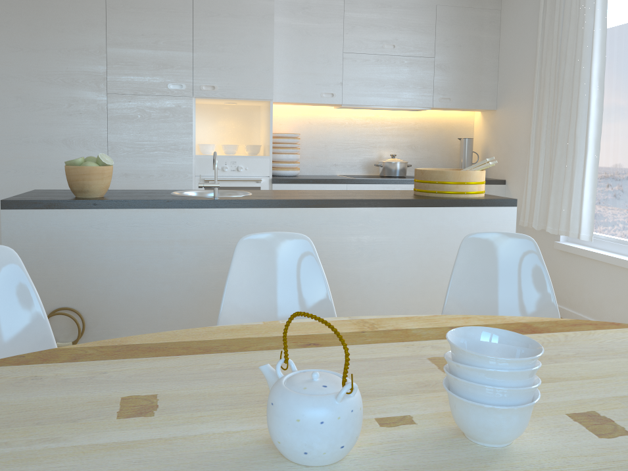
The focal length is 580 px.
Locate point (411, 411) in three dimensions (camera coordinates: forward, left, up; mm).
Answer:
(1053, -173, -311)

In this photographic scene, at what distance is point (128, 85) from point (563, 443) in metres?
3.89

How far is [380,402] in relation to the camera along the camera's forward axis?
109cm

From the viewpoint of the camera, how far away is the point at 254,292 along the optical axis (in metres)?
1.96

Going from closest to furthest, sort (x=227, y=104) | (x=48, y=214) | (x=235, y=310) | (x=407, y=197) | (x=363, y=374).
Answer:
1. (x=363, y=374)
2. (x=235, y=310)
3. (x=48, y=214)
4. (x=407, y=197)
5. (x=227, y=104)

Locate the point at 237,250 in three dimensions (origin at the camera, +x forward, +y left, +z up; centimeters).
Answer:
(195, 26, -5)

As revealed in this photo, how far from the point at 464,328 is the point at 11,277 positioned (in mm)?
1318

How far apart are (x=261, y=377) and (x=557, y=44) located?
3.81m

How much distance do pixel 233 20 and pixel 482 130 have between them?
246 centimetres

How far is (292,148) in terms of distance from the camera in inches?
188

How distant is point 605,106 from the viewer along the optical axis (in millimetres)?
3867

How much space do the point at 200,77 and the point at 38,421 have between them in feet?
11.7

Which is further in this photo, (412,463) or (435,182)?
(435,182)

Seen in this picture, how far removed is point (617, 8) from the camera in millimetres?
3729

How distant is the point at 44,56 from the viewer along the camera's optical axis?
3.98 m

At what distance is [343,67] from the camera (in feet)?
15.3

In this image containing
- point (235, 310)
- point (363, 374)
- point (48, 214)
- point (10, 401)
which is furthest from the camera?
point (48, 214)

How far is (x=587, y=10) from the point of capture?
376 cm

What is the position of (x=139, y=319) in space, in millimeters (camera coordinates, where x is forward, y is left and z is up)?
(2616, 778, -371)

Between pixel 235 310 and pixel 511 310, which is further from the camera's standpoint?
pixel 511 310

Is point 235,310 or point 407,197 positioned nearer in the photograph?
point 235,310

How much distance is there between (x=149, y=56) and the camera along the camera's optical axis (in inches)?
163

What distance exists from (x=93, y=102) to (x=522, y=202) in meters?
3.38
